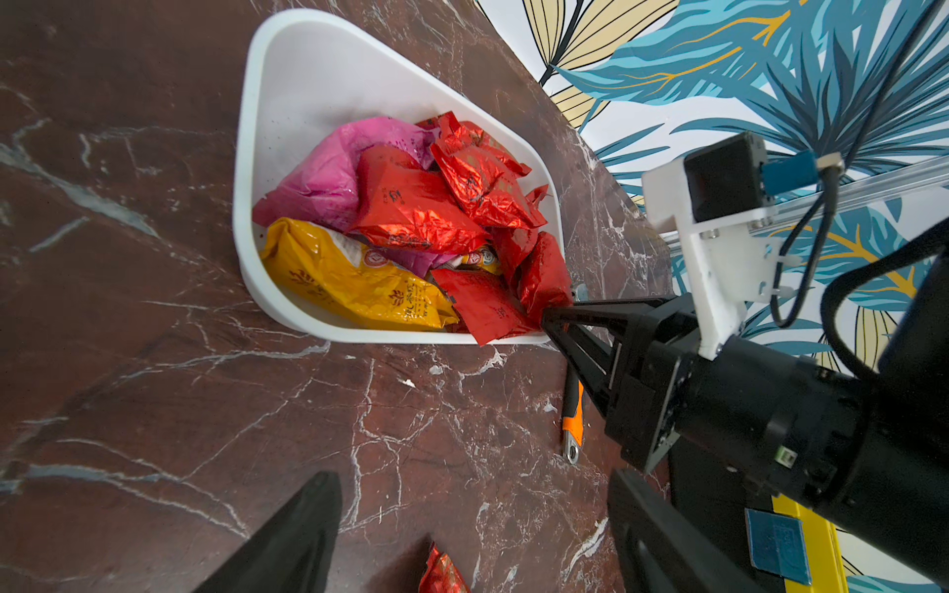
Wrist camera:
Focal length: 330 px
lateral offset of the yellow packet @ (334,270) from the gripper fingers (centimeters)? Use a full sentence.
The TCP must translate sideways to align with the yellow packet @ (334,270), by 6.9 cm left.
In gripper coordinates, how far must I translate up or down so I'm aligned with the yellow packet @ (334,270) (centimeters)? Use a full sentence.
The up/down move of the end effector in its own frame that lines it up with the yellow packet @ (334,270) is 2.3 cm up.
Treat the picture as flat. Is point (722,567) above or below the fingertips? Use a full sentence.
In the picture, point (722,567) is below the fingertips.
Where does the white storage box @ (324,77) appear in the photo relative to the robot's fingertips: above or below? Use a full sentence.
The white storage box @ (324,77) appears above the robot's fingertips in the photo.
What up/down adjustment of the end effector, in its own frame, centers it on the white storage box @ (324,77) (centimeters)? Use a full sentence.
In the gripper's own frame, the vertical correction needed to align with the white storage box @ (324,77) is 10.7 cm up.
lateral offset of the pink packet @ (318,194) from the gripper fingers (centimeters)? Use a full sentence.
The TCP must translate sideways to align with the pink packet @ (318,194), by 7.8 cm left.
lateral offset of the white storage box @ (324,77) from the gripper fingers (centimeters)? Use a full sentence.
The TCP must translate sideways to align with the white storage box @ (324,77), by 8.8 cm left.
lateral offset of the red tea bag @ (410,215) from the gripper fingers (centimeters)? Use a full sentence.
The TCP must translate sideways to align with the red tea bag @ (410,215), by 3.4 cm left.
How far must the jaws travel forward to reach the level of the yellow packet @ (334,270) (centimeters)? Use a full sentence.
The approach-axis offset between the TCP and the yellow packet @ (334,270) is 9.1 cm.
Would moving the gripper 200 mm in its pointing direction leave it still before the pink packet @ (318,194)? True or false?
false
